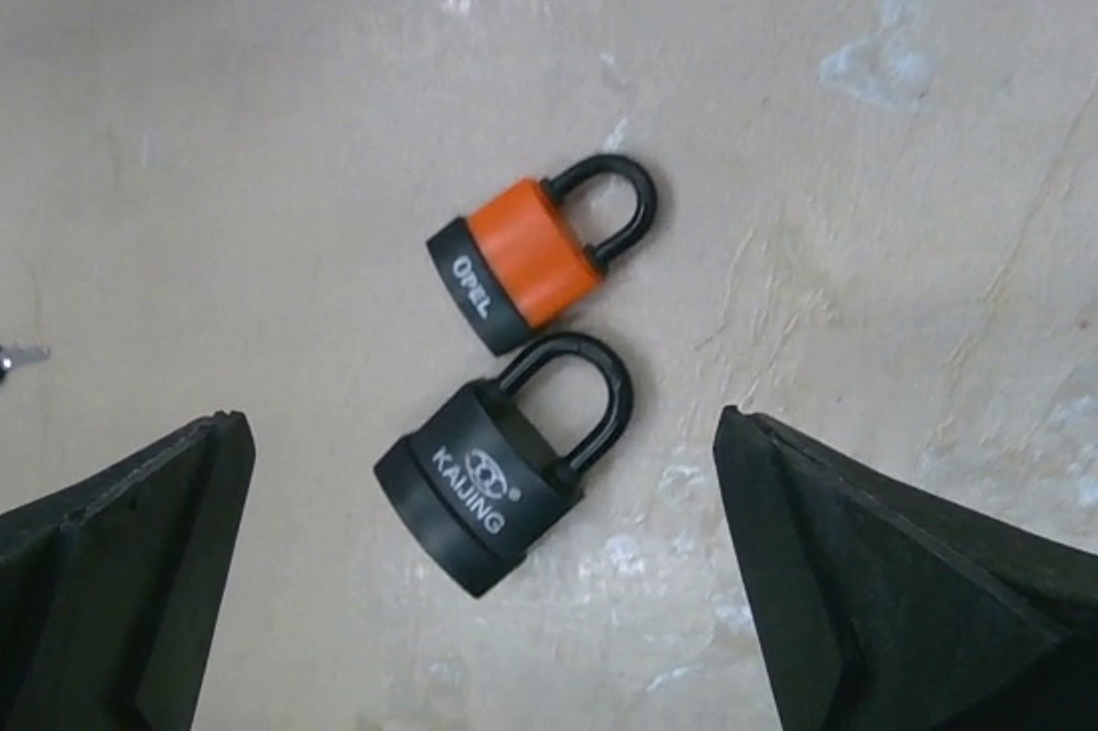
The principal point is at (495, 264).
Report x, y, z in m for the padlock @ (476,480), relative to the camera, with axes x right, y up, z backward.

[-0.006, -0.069, -0.277]

